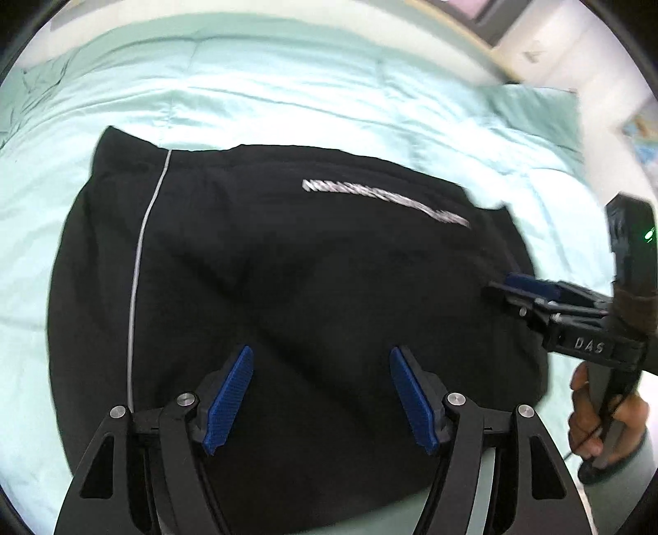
What's the length of the vector from the surface at (447, 178) to the surface at (500, 126)? A rough figure will do.
About 45 centimetres.
The surface at (500, 126) and the surface at (317, 358): which is further from the camera?
My answer is the surface at (500, 126).
Is the surface at (472, 444) further away from the camera than the surface at (447, 178)?
no
Is the distance from the camera to the surface at (231, 239) greater than the distance to the surface at (276, 78)?
no
Give me the direct distance from the surface at (494, 197) to the surface at (231, 239). A rough figure will do.
Somewhere around 46 centimetres.
Quick check: how far is the surface at (472, 444) from the surface at (317, 358)? A rough figure will do.
They're about 9 centimetres apart.
Estimate the camera's range to the surface at (494, 197). A rough figure will do.
About 38 centimetres.
